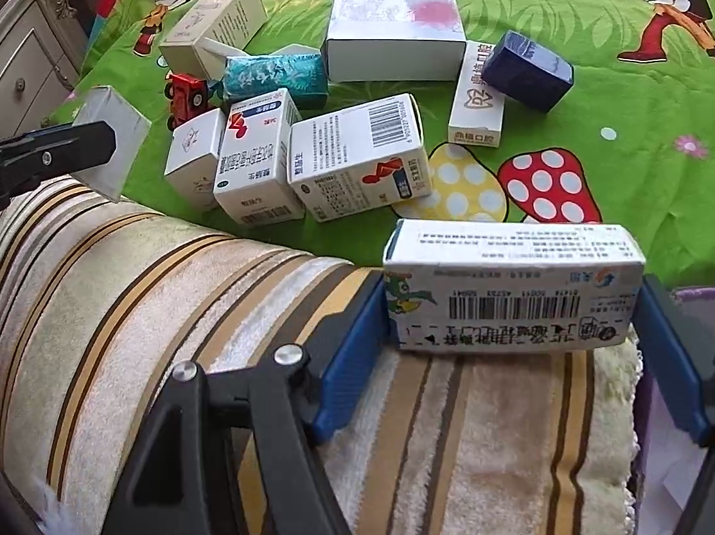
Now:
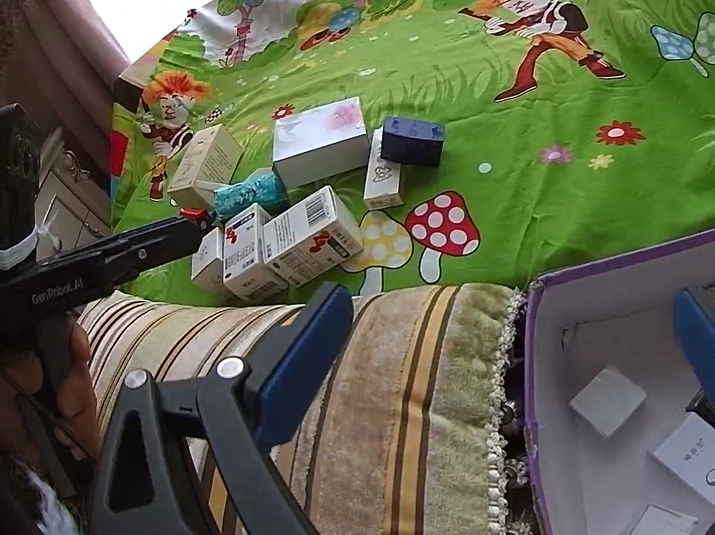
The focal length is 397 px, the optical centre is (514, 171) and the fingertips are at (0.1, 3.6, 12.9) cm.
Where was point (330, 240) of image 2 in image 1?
[398, 172]
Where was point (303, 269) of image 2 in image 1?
[340, 201]
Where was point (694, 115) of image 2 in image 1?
out of view
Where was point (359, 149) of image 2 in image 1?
[448, 58]
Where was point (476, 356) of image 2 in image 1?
[622, 395]
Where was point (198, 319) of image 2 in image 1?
[179, 239]
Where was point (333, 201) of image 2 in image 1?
[416, 119]
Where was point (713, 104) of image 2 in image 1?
out of view
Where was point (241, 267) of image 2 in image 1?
[246, 176]
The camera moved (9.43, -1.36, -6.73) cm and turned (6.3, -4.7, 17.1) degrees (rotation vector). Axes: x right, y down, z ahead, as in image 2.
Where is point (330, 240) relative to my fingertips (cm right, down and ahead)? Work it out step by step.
Match in image 1: (398, 172)
Lens distortion: too large to triangulate
Estimated depth ≈ 25.5 cm
Right of the camera ≈ -13.0 cm
Down from the camera ≈ 4.9 cm
Offset = (right, down, depth) - fingertips = (-13.0, 4.9, 25.5) - (0.1, 3.6, 12.9) = (-13.1, 1.3, 12.6) cm
Between the fingers? no
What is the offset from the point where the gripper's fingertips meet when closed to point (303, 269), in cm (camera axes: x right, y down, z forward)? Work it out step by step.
Match in image 1: (340, 201)
Lens distortion: too large to triangulate
Estimated depth ≈ 25.7 cm
Right of the camera ≈ -15.6 cm
Down from the camera ≈ 7.3 cm
Offset = (right, down, depth) - fingertips = (-15.6, 7.3, 25.7) - (0.1, 3.6, 12.9) = (-15.7, 3.7, 12.8) cm
Between the fingers? no
